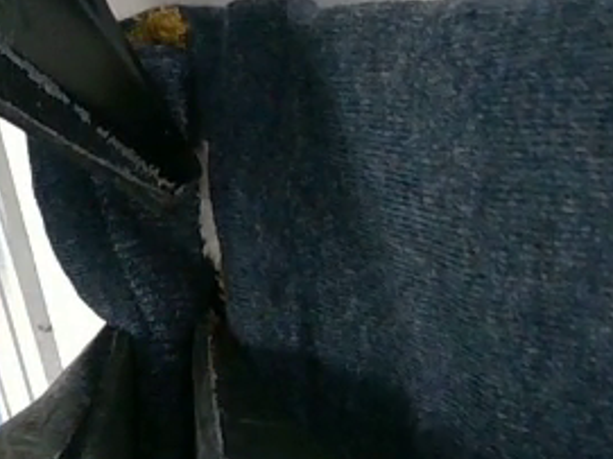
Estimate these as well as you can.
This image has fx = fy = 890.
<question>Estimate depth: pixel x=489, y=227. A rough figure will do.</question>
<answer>0.10 m</answer>
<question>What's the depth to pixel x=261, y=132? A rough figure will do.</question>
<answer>0.13 m</answer>
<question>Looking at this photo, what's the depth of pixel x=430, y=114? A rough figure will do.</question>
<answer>0.10 m</answer>
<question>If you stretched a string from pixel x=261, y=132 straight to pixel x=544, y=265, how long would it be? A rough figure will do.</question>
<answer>0.05 m</answer>
